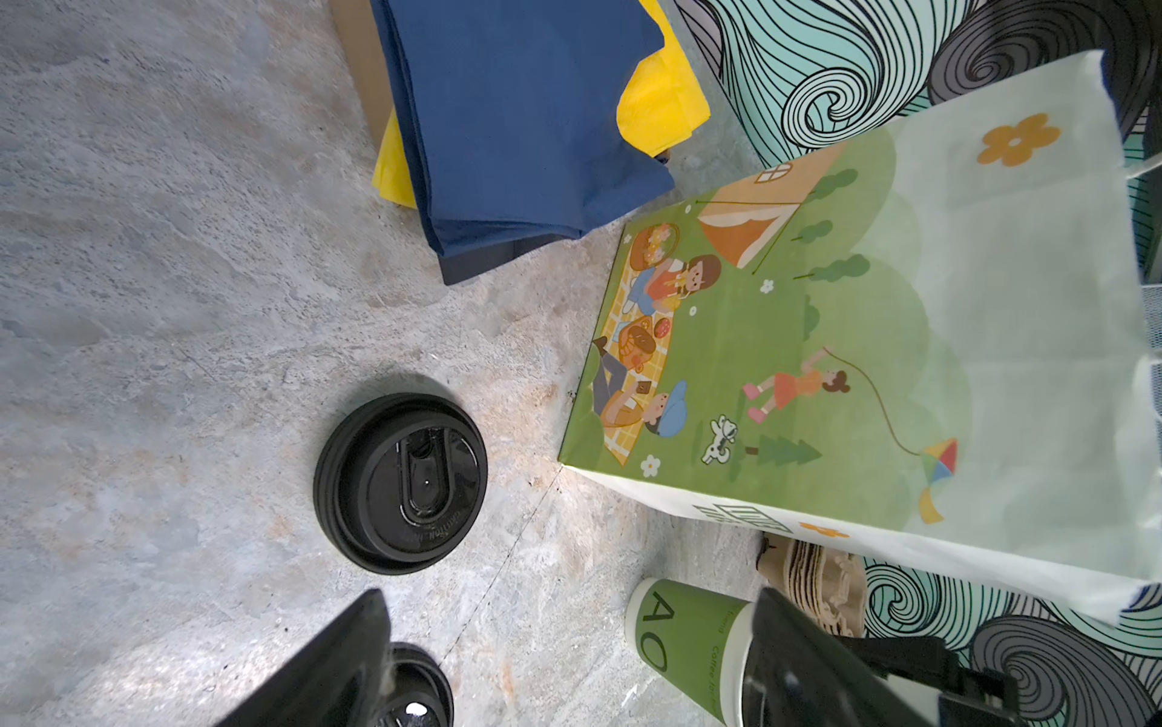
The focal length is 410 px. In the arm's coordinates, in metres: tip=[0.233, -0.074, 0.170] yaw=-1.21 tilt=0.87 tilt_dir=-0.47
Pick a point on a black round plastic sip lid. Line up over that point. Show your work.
Black round plastic sip lid: at (401, 475)
Spot straight below the gripper: (379, 505)
Gap right in the picture ≈ 0.010 m
Gap up in the picture ≈ 0.012 m
Picture right, in the arm's axes = (cos(yaw), sin(yaw)) = (cos(-1.21), sin(-1.21)) = (0.353, -0.936)
Picture up, in the arm's axes = (-sin(yaw), cos(yaw)) = (0.936, 0.353)
Move = gap right · picture right + gap up · picture up = 0.010 · (0.353, -0.936) + 0.012 · (0.936, 0.353) = (0.015, -0.005) m
New position = tip + move = (0.233, -0.074) + (0.015, -0.005) = (0.248, -0.079) m
Length of the move = √(0.015² + (-0.005)²) = 0.016 m
Lined up before moving (within 0.02 m)? 0.016 < 0.02, so yes
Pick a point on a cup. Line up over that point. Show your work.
Cup: at (687, 627)
Spot straight below the gripper: (379, 505)
Gap right in the picture ≈ 0.217 m
Gap up in the picture ≈ -0.113 m
Picture right, in the arm's axes = (cos(yaw), sin(yaw)) = (cos(-1.21), sin(-1.21)) = (0.353, -0.936)
Picture up, in the arm's axes = (-sin(yaw), cos(yaw)) = (0.936, 0.353)
Move = gap right · picture right + gap up · picture up = 0.217 · (0.353, -0.936) + (-0.113) · (0.936, 0.353) = (-0.029, -0.243) m
New position = tip + move = (0.233, -0.074) + (-0.029, -0.243) = (0.204, -0.317) m
Length of the move = √((-0.029)² + (-0.243)²) = 0.245 m
Lined up before moving (within 0.02 m)? 0.245 ≥ 0.02, so no
